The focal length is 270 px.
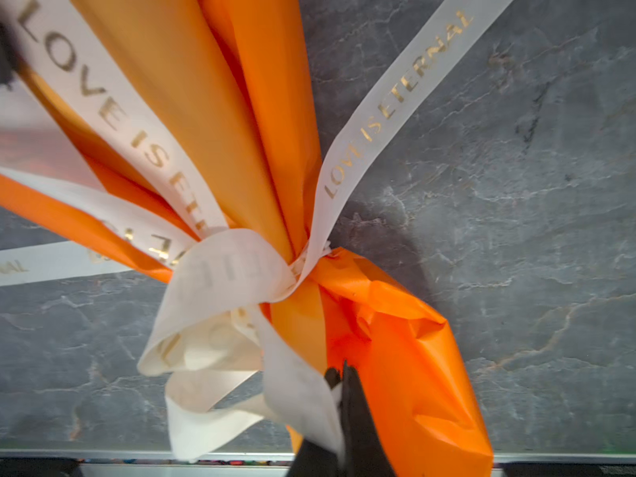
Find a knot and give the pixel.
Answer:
(297, 264)

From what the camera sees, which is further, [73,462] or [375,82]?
[73,462]

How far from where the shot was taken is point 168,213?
0.095m

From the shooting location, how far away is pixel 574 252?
0.158m

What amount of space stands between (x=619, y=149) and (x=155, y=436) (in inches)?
15.89

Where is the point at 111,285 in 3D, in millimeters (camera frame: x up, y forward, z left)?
(-32, 211, 149)

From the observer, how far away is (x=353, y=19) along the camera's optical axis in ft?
0.441

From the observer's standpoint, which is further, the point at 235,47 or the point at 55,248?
the point at 55,248

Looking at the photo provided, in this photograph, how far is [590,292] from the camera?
0.540 feet

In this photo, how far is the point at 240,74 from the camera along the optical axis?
0.107 metres

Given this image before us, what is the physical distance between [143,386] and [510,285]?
0.297 metres

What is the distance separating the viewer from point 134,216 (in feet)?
0.292

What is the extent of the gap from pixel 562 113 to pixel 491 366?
165 millimetres

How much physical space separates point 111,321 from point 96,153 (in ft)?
0.588

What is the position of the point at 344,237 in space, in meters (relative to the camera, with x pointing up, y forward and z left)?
(0.001, 0.174, -0.018)

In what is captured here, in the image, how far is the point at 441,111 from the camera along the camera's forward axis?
0.142 meters

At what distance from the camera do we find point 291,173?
0.116 m

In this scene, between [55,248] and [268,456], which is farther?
[268,456]

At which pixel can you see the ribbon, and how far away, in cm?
[391, 107], 14.5 cm
